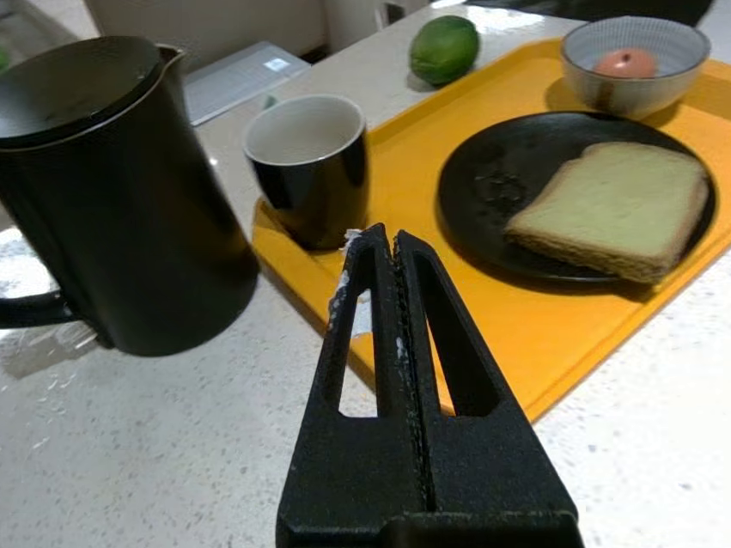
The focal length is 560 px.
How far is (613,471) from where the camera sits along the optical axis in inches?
12.48

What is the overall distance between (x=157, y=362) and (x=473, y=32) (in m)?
0.460

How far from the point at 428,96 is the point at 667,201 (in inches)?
11.38

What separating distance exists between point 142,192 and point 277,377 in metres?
0.153

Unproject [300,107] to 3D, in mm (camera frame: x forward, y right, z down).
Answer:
(441, -53, -133)

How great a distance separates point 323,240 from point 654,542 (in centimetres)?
28.8

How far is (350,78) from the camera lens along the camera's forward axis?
2.197 feet

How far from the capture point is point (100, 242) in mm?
332

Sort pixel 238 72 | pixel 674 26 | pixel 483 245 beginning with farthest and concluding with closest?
pixel 238 72 → pixel 674 26 → pixel 483 245

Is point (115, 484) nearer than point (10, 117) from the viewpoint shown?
No

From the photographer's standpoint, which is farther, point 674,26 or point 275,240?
point 674,26

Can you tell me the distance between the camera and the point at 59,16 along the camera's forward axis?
7.479 feet

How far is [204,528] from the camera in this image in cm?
32.2

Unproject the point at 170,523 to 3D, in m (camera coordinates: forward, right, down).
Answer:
(0.326, -0.116, 0.148)

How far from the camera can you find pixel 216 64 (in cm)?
211.7

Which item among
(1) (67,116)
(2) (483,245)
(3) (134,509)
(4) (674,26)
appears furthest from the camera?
(4) (674,26)

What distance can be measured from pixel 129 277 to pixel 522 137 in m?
0.359

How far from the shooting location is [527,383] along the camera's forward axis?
0.360m

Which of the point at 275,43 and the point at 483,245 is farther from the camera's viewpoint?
the point at 275,43

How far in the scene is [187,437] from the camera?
0.364 m

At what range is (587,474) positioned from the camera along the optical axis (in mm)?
318

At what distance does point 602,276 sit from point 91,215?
33.0cm

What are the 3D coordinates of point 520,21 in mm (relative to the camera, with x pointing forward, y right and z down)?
(705, 193, -318)
